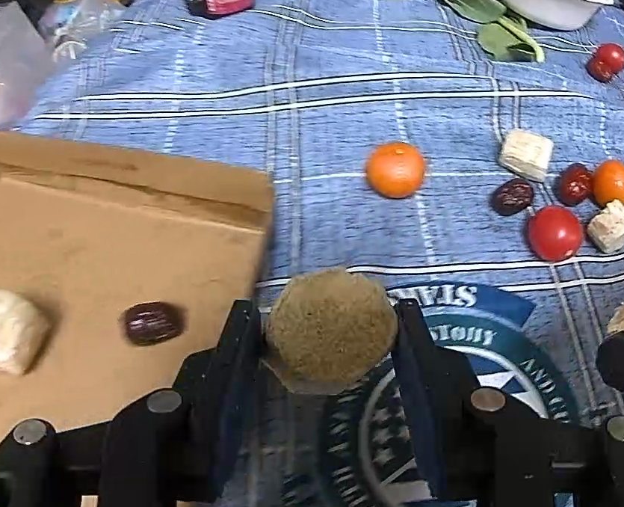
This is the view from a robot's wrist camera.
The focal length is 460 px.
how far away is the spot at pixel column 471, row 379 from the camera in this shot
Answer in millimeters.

Looks like 88mm.

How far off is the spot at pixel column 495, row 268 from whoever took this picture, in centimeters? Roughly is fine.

It's about 23cm away.

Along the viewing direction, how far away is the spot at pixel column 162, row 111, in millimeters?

The camera is 304mm from the spot at pixel column 162, row 111.

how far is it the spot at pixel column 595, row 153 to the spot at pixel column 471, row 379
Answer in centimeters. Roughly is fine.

Approximately 28cm.

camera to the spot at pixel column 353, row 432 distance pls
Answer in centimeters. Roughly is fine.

It's about 18cm away.

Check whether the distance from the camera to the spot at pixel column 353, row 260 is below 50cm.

yes

